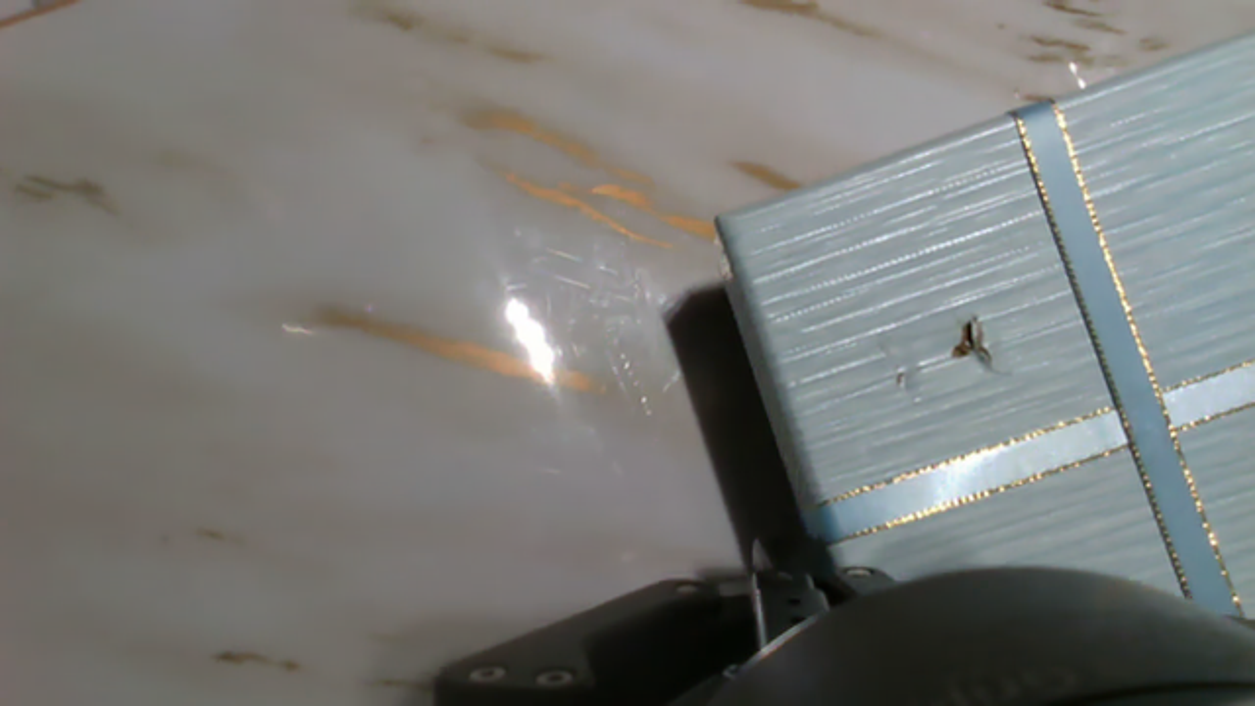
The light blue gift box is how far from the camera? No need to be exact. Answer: 20 cm
